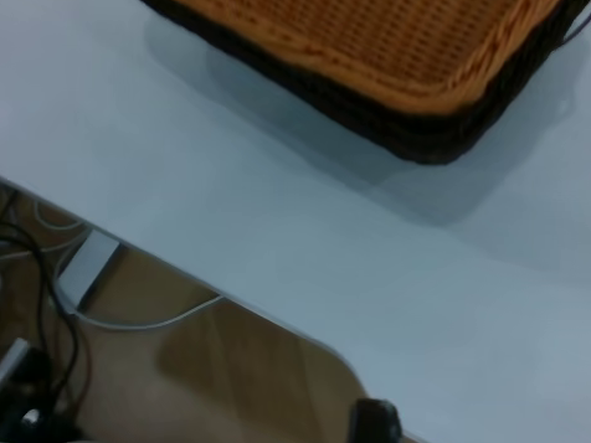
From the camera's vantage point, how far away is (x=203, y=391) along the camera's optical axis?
55.53 inches

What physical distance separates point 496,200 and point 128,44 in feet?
1.04

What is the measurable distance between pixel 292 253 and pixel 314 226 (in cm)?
2.5

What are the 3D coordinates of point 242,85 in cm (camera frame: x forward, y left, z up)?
(58.8, 4.1, 10.6)

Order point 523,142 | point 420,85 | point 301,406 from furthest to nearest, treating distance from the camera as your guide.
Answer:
point 301,406, point 523,142, point 420,85

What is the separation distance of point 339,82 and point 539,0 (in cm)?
11.5

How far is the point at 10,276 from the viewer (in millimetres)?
1563

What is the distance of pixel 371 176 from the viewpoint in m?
0.54

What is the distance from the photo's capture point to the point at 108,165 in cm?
57.6

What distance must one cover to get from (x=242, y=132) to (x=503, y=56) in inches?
9.51

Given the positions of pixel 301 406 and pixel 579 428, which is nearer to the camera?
pixel 579 428

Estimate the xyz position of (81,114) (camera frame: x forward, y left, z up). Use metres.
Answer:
(0.598, 0.168, 0.084)

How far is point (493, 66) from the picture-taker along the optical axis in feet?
1.23

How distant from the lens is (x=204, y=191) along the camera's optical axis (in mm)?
556

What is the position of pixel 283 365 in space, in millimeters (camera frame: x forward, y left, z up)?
(1404, 22, -270)

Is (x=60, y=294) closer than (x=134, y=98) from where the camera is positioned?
No

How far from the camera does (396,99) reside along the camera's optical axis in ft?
1.29

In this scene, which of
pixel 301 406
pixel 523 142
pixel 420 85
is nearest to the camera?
pixel 420 85

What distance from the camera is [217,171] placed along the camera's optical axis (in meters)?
0.56

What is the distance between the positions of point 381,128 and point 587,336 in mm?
187

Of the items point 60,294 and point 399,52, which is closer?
point 399,52

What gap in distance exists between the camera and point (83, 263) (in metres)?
1.54

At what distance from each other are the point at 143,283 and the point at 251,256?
1.02 m
